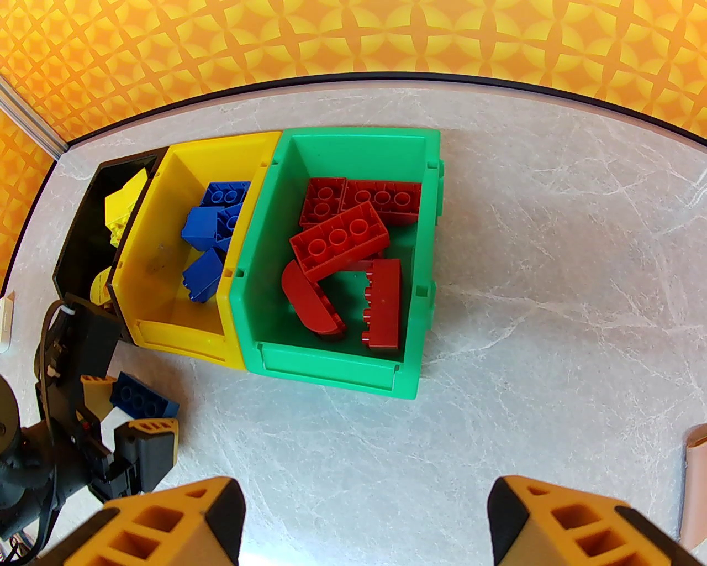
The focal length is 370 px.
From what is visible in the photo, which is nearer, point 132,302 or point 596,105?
point 132,302

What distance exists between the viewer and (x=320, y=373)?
0.790 ft

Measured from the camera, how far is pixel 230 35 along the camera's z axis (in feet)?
1.122

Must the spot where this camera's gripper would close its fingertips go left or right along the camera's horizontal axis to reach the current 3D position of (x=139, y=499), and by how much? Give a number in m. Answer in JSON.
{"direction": "left", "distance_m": 0.051}

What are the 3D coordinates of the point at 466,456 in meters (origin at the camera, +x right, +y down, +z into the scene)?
(0.079, 0.109, 0.239)

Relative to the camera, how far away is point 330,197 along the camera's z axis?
11.50 inches

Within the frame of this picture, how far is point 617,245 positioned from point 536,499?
0.285m

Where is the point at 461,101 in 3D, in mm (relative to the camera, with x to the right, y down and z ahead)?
(113, -214, 341)

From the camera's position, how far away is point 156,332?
10.56 inches

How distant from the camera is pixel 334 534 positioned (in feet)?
0.776

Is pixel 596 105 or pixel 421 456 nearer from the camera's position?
pixel 421 456

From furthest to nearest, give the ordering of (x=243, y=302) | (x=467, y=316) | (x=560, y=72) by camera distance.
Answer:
1. (x=560, y=72)
2. (x=467, y=316)
3. (x=243, y=302)

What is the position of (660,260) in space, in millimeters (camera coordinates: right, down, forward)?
(283, -39, 249)

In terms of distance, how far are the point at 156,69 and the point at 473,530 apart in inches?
25.53

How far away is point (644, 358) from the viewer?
22.9 cm

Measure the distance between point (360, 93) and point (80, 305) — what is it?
35.0 centimetres

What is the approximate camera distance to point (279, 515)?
248mm

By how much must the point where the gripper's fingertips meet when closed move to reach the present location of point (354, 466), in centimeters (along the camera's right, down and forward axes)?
(-0.3, 7.0, 16.2)

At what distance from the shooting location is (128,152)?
1.417 feet

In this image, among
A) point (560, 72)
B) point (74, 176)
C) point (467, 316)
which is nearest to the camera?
point (467, 316)

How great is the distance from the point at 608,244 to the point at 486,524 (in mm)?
252

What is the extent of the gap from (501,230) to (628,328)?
0.456 feet

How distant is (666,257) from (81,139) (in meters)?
0.940

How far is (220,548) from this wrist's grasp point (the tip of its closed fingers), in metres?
0.042

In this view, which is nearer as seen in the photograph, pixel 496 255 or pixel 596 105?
pixel 496 255

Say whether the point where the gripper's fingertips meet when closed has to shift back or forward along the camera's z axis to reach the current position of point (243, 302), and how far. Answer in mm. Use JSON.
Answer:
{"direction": "forward", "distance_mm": 134}

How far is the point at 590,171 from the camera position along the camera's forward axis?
28.9cm
